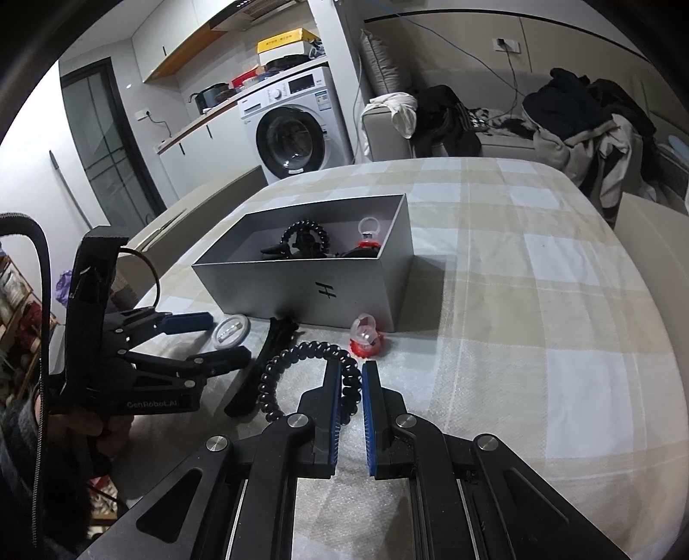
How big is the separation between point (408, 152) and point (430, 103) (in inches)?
13.35

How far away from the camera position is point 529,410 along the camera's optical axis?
0.12m

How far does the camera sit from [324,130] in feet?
3.84

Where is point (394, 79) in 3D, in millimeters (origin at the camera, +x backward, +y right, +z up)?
(-1007, 217, 1126)

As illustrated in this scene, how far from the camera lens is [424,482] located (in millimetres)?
50

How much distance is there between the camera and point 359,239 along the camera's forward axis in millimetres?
250

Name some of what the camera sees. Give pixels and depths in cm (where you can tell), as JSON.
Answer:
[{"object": "black hair clip", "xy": [265, 358]}, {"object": "grey open box", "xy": [302, 284], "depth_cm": 18.1}, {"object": "clothes-covered sofa", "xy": [538, 129], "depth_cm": 74.0}, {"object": "washing machine", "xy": [297, 129], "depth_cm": 126.0}, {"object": "table", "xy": [538, 302], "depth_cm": 17.0}, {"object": "pin", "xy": [233, 330], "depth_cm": 22.9}]

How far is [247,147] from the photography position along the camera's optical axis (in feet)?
4.75

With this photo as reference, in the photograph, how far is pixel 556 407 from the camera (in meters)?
0.11

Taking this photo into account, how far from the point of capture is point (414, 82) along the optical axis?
116.4 centimetres

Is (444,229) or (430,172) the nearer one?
(444,229)

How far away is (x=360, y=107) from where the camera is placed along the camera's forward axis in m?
1.08

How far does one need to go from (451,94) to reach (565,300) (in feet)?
4.40

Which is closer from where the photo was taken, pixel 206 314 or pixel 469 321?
pixel 469 321

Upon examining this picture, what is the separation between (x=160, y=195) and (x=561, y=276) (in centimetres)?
269.4

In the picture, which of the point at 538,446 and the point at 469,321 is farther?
the point at 469,321

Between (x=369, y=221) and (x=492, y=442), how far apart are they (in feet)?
0.68

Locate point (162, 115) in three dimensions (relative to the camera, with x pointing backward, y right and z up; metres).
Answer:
(-1.532, -1.767, 1.706)
